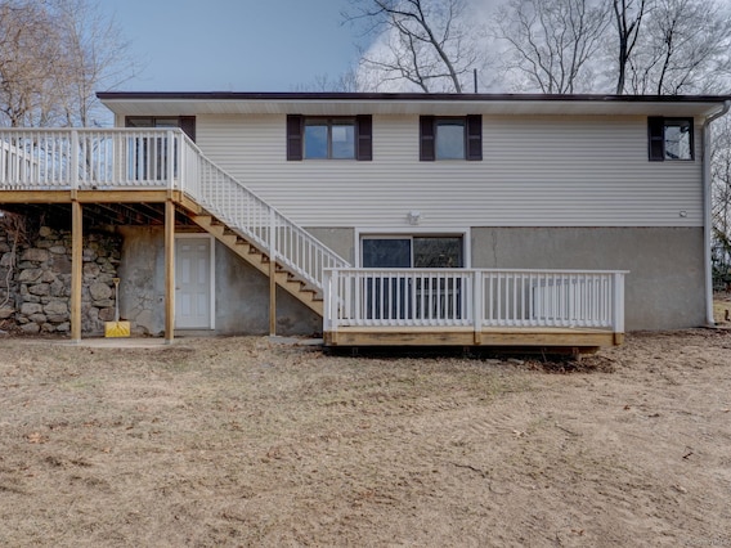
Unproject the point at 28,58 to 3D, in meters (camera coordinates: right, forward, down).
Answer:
(-9.07, 11.75, -5.80)

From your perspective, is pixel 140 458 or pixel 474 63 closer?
pixel 140 458

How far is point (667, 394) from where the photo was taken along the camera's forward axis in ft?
17.6

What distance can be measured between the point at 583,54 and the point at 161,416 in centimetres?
2098

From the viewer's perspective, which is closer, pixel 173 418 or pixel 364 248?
pixel 173 418

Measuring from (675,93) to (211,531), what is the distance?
20.7m

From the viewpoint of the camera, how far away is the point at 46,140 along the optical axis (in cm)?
782

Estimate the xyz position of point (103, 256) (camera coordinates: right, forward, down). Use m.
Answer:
(-5.61, 9.35, -0.37)

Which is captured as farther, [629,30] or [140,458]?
[629,30]

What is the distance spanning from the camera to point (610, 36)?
1798 cm

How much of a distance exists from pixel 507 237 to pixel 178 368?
7.12 meters

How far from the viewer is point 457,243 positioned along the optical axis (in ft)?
32.3

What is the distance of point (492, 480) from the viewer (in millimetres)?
3066

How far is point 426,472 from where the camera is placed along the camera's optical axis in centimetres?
316

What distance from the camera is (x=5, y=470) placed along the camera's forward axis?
10.0ft

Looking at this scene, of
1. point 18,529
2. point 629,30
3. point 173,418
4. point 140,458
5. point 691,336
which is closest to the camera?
point 18,529

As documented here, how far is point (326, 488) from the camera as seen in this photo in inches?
115

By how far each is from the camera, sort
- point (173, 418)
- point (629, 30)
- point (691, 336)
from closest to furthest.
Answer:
point (173, 418), point (691, 336), point (629, 30)

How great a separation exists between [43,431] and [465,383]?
4.43 m

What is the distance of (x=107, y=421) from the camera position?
4093 millimetres

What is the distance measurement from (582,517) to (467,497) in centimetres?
66

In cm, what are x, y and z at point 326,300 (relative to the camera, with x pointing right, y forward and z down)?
(-61, 678, 41)

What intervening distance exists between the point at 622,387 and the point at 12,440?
6.50 metres
